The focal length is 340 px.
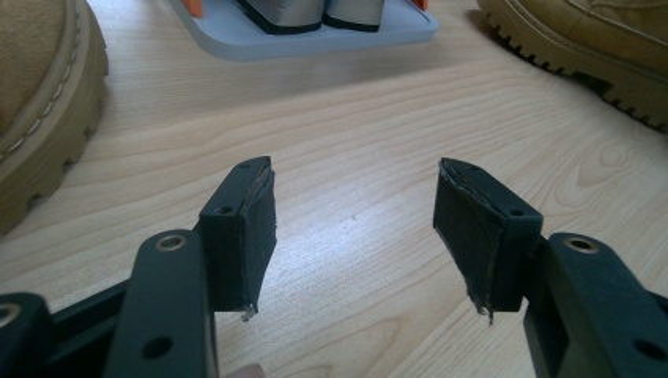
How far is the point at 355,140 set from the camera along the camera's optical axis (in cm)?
21.7

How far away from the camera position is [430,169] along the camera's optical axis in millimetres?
224

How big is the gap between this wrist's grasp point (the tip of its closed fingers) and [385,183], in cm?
9.4

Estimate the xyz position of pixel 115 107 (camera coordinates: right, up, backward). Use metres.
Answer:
(-0.111, 0.041, -0.173)

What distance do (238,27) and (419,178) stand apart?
0.158m

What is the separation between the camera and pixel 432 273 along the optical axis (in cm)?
17.6

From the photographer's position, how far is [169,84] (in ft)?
0.637

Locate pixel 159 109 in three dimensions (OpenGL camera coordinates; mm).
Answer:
(-93, 42, -182)

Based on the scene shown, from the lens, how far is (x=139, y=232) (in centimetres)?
14.1

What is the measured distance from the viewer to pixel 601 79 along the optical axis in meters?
0.380

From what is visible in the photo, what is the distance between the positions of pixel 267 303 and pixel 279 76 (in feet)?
0.500

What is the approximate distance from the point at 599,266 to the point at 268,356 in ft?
0.365

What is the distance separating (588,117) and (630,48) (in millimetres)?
75

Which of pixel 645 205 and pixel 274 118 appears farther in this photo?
pixel 645 205

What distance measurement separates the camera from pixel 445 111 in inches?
10.69

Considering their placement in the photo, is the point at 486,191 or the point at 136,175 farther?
the point at 136,175

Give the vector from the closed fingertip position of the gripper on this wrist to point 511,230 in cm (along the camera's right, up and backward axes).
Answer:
(3.0, -0.7, 3.5)

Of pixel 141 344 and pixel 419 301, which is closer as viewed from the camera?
pixel 141 344

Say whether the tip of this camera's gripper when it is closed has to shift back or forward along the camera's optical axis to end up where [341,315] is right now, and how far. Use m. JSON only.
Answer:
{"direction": "forward", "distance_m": 0.037}

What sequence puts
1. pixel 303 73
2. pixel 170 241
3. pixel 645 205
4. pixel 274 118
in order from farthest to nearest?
pixel 645 205 → pixel 303 73 → pixel 274 118 → pixel 170 241

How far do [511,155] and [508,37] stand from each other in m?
0.214

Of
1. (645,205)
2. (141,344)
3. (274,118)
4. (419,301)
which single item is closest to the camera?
(141,344)

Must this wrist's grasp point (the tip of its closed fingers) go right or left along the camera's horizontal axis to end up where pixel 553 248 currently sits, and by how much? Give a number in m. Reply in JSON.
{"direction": "right", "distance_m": 0.036}

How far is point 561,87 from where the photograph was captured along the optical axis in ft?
1.246

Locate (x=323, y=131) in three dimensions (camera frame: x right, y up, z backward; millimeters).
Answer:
(-6, 36, -212)

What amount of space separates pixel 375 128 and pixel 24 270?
19.0 centimetres

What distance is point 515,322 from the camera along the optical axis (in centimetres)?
17.6
